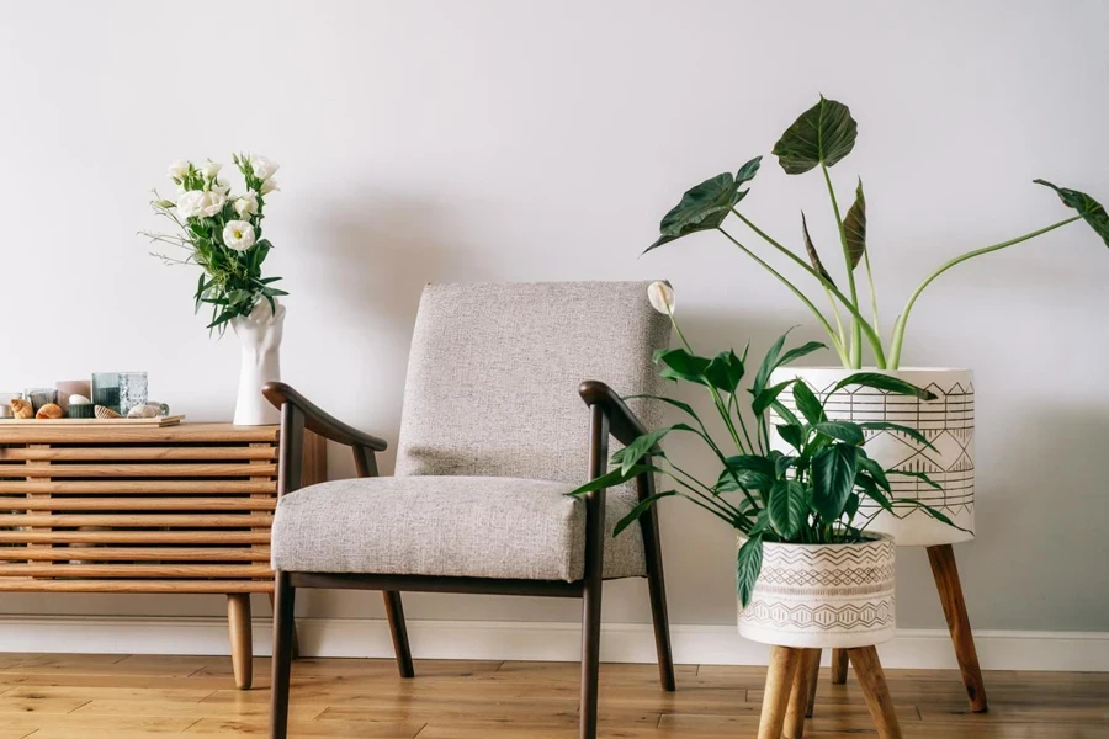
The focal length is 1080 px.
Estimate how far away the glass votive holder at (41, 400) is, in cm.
249.8
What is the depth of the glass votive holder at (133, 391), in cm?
251.8
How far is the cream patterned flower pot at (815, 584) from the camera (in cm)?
170.5
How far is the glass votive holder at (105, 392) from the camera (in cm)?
250.6
